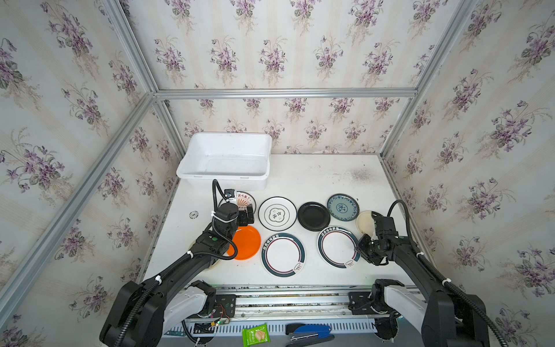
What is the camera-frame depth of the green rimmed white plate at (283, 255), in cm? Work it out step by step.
Actual size ≈ 17.6 cm
Edges: (267, 271), (299, 239)
Size in the image = √((299 - 267)² + (271 - 239)²) = 45 px
Focal length ≈ 210 px
Distance = focal length × actual size / size in the image = 210 × 17.6 / 45 = 82.1 cm
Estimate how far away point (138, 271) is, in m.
0.848
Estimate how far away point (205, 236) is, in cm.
62.0
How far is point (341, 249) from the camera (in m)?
0.875
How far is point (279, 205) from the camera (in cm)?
101.0
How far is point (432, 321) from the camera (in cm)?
42.2
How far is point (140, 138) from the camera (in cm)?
89.6
